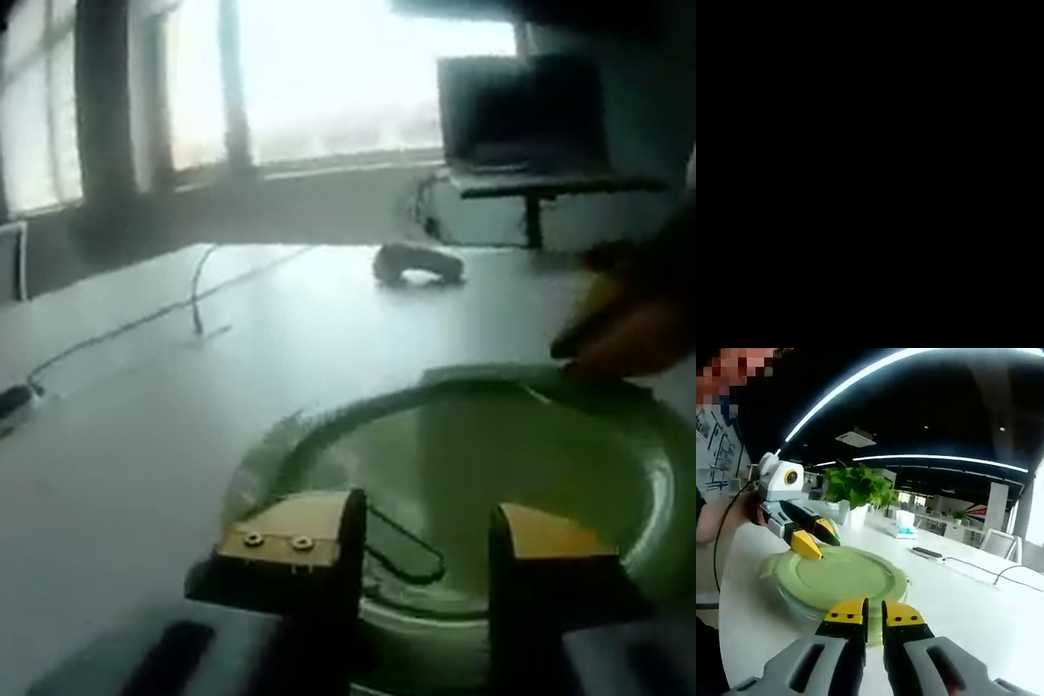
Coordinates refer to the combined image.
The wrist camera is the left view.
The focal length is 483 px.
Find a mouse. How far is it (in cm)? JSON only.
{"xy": [419, 262], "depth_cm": 68.1}
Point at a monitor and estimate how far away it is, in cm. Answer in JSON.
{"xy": [519, 116], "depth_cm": 94.2}
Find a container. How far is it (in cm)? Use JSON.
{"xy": [674, 548], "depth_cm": 10.4}
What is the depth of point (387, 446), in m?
0.18
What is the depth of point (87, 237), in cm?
226.5
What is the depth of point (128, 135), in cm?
190.1
